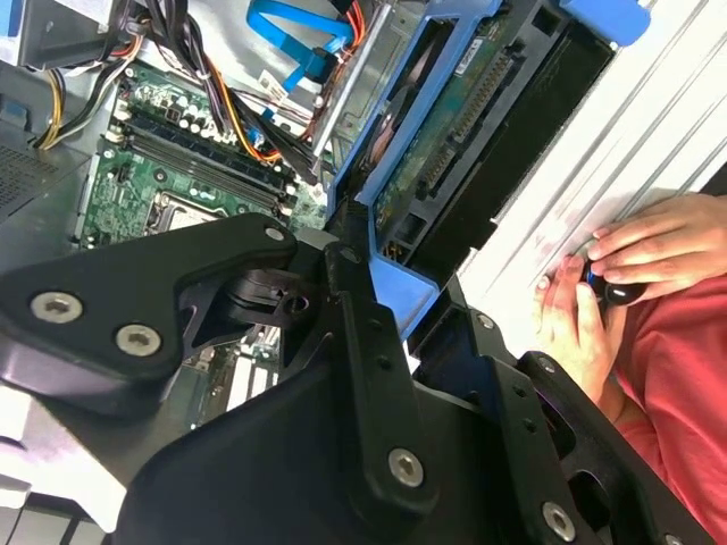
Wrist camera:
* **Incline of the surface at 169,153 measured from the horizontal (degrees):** 4
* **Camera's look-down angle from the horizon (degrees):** 57
